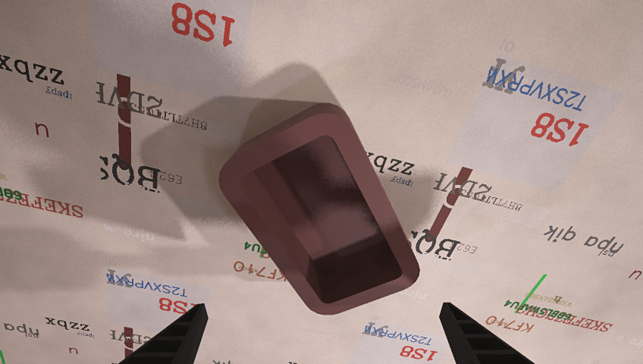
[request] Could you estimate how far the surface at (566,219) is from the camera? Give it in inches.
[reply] 5.7in
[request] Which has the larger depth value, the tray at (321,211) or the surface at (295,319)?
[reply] The surface at (295,319)
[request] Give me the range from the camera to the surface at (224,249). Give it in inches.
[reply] 6.1in
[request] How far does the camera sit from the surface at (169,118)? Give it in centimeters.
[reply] 12.6cm
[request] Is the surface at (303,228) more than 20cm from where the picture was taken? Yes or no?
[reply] No
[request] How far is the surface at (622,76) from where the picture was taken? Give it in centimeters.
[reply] 11.7cm
